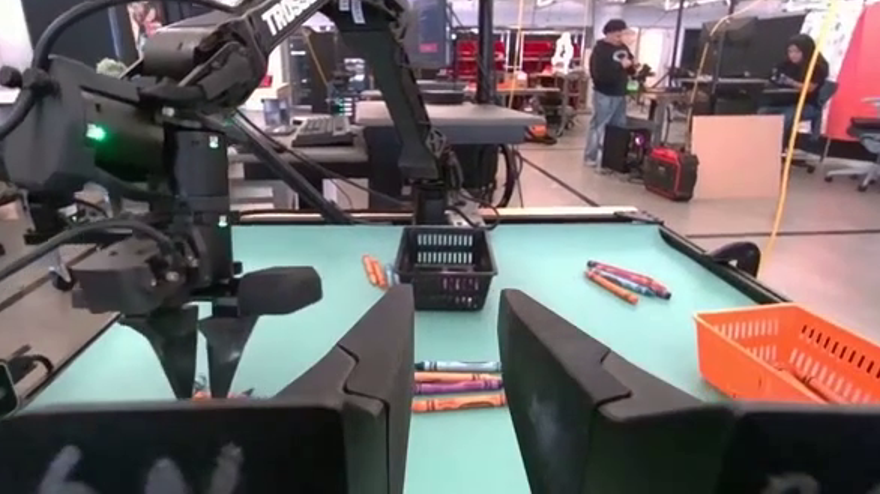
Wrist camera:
1. Tell me whether the jaws would still fall short of the purple crayon at pixel 479,386 once pushed 6 in along their axis.
yes
2. How much further along its pointing direction must the tool tip go to reach the level of the black bin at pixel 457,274?
14.7 in
3. Give the two-axis move, ignoring depth, that centers the gripper on the purple crayon at pixel 479,386.
right 1.7 in, down 8.5 in
